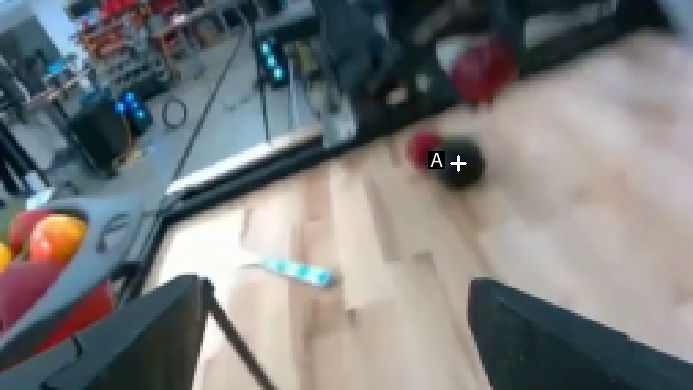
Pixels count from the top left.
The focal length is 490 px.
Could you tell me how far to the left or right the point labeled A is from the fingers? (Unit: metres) 0.158m right.
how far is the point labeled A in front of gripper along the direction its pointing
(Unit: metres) About 0.386m.
